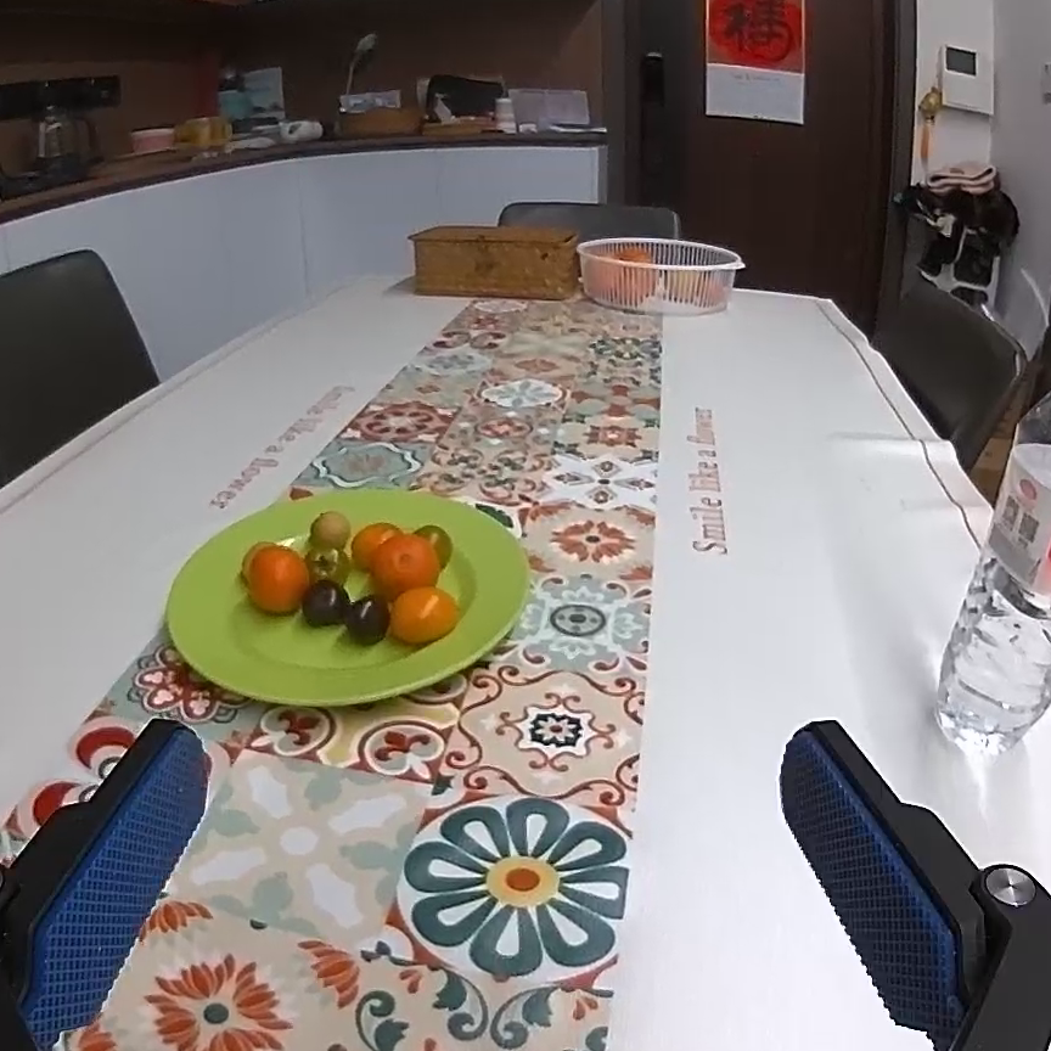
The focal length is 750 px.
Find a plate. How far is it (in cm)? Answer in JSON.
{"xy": [256, 655], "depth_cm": 39.7}
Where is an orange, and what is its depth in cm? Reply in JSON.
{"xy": [425, 616], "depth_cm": 40.0}
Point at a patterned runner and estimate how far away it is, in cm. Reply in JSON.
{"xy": [350, 1033], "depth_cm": 21.9}
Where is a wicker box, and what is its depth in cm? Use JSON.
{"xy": [459, 259], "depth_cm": 114.1}
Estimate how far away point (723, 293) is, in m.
1.067
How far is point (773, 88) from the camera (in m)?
2.049
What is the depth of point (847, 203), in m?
2.168
